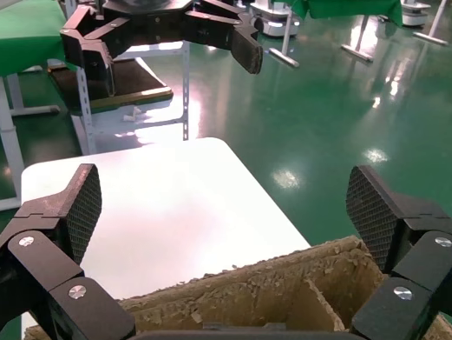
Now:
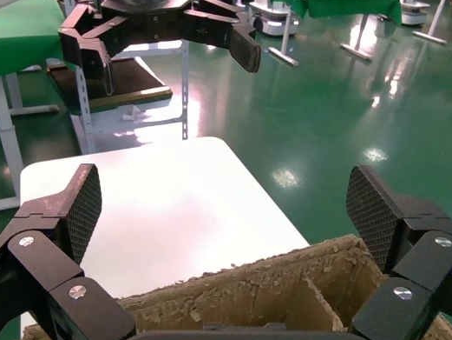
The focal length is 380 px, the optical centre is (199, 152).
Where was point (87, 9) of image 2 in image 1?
[88, 10]
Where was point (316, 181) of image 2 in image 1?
[316, 182]
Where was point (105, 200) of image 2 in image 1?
[104, 200]
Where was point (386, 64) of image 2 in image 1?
[387, 65]
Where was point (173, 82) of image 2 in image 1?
[173, 82]
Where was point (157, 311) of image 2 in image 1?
[158, 312]
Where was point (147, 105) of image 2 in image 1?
[147, 106]
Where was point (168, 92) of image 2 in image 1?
[169, 93]
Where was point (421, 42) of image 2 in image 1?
[422, 43]
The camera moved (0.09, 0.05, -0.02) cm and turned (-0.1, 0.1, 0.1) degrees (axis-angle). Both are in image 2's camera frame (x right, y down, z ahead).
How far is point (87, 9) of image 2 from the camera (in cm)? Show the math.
In image 1: (88, 10)
Lens distortion: small
Without the rotation = (88, 10) rotated by (0.1, -0.1, -0.1) degrees = (87, 9)
Shift in x = 87 - 87 = 0 px, too small to triangulate
Estimated depth ≈ 31.4 cm
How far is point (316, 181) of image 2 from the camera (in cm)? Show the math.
In image 1: (316, 182)
Lens distortion: small
Without the rotation = (316, 182) rotated by (0.1, -0.1, -0.1) degrees = (315, 181)
Shift in x = 315 - 316 = -1 px, too small to triangulate
Estimated depth ≈ 221.4 cm
